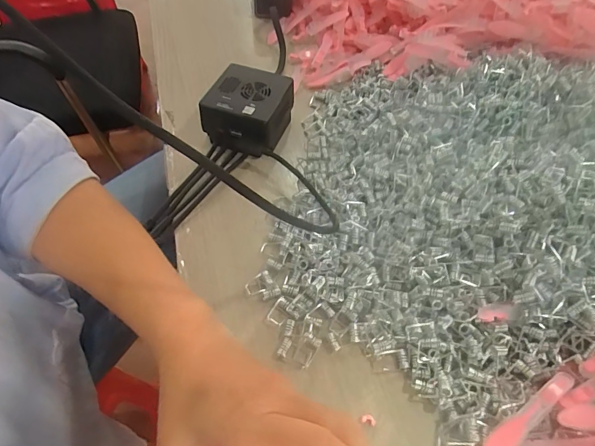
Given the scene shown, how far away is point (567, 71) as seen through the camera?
378mm

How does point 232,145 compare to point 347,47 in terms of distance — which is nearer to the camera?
point 232,145

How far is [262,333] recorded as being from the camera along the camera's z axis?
303 mm

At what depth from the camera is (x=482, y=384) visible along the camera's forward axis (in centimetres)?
28.0

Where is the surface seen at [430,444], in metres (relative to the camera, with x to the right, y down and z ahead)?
(0.087, 0.145, 0.263)

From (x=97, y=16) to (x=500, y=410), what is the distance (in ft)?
4.859

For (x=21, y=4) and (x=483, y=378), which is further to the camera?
(x=21, y=4)

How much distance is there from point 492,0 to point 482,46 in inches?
2.06

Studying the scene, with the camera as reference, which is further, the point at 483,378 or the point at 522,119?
the point at 522,119

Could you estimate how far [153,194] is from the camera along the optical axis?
449 millimetres

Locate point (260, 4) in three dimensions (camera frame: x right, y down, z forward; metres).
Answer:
(-0.052, -0.310, 0.569)

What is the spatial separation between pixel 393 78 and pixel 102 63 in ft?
3.877

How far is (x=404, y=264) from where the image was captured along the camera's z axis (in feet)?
1.068

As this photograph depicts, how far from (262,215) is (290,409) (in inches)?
7.65

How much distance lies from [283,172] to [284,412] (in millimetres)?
242

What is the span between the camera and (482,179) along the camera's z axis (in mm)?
338

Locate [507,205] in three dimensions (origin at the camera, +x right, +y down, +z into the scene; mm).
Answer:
(168, -14, 320)

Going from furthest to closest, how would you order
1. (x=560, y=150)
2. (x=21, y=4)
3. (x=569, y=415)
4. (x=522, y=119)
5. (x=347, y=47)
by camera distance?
(x=21, y=4), (x=347, y=47), (x=522, y=119), (x=560, y=150), (x=569, y=415)

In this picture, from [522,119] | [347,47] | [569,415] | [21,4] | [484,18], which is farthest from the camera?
[21,4]

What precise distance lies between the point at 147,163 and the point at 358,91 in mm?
259

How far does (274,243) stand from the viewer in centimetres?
35.1

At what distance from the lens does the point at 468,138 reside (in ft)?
1.217

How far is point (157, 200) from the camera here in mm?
446
